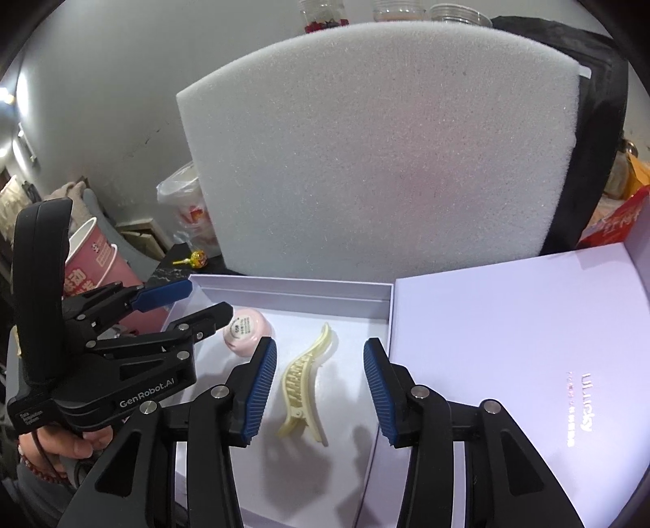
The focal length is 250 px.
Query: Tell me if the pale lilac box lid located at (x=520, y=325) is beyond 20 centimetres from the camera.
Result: no
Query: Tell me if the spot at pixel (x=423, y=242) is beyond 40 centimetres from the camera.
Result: no
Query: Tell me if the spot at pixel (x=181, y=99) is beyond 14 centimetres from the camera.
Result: yes
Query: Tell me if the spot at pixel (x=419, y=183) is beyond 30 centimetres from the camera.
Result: no
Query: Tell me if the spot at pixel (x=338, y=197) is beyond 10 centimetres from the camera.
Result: yes
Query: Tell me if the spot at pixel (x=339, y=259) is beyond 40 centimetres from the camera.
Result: no
